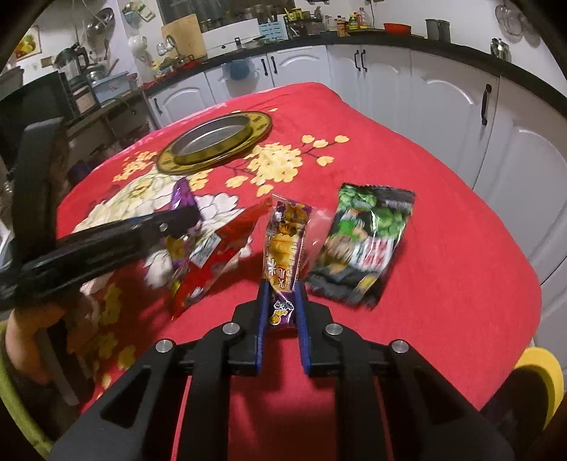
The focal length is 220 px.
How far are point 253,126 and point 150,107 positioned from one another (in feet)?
4.395

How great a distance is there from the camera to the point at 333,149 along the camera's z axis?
0.227m

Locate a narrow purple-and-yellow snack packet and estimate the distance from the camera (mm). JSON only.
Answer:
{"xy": [285, 244], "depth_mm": 126}

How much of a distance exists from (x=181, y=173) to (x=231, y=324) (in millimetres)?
238

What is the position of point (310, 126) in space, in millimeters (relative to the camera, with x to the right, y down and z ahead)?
(40, -149, 276)

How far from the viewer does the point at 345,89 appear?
1.127m

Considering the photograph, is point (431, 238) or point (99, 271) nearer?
point (99, 271)

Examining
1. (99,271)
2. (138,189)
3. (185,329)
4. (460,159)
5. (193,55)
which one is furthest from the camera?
(193,55)

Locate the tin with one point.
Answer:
(212, 140)

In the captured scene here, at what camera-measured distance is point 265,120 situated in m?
0.313

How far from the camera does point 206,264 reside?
131 mm

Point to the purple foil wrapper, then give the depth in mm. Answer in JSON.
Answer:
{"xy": [182, 197], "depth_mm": 169}

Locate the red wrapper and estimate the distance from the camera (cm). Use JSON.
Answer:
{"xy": [212, 255], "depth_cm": 13.0}

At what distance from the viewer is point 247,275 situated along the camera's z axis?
0.151 meters

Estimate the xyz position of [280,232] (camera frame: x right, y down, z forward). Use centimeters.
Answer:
(-0.1, -0.1, 12.8)

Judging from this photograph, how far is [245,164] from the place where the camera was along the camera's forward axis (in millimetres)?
248

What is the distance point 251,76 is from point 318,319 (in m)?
1.507

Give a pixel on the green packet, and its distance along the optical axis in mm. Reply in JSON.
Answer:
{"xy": [365, 244], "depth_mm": 120}

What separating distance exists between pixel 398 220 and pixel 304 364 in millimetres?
95

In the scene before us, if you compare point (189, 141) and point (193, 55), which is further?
point (193, 55)

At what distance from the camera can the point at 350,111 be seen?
304 mm

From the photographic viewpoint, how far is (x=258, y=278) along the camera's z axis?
0.484 ft
